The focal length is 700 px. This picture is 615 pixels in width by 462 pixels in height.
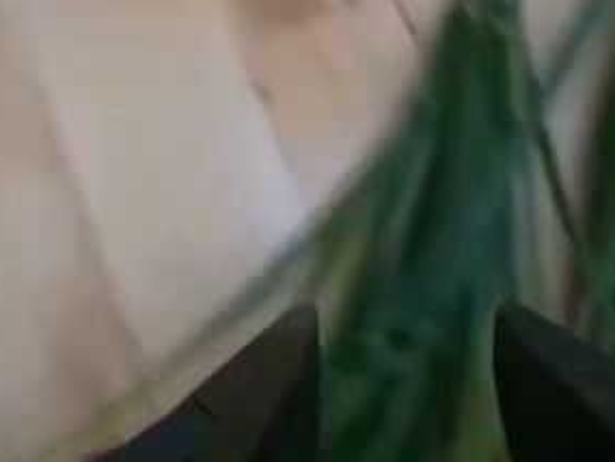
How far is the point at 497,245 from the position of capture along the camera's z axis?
15.6 cm

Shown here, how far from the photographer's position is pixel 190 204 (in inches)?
6.34

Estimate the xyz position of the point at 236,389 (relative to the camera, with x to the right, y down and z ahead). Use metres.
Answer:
(-0.008, 0.017, 0.076)

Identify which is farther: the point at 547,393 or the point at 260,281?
the point at 260,281

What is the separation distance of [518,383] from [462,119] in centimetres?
8.4

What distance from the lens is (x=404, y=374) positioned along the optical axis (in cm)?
15.0

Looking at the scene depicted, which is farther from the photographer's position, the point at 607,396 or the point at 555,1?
the point at 555,1

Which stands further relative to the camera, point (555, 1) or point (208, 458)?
point (555, 1)

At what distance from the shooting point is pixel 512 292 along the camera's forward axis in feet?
0.51

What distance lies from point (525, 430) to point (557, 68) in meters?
0.10

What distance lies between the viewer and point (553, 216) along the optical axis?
159 mm

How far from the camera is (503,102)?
16.2 centimetres

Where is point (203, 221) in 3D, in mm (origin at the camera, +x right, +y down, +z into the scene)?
(-23, -2, 160)

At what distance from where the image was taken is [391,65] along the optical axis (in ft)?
0.54

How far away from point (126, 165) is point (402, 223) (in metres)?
0.07

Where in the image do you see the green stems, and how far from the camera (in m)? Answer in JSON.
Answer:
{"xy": [443, 324], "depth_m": 0.152}

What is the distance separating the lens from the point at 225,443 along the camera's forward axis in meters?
0.07
